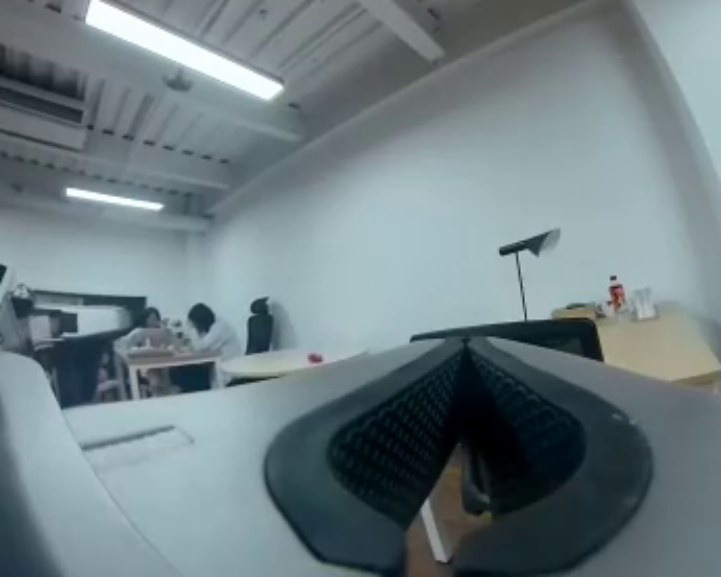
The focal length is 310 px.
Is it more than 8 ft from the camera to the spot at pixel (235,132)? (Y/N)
Y
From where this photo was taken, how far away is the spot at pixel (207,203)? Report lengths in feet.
16.8 ft
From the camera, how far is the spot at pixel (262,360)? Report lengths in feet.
7.5 ft
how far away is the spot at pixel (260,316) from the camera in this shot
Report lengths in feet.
12.0 ft
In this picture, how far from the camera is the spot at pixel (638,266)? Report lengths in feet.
4.0 ft
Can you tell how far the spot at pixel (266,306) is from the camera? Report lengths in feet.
12.0 ft
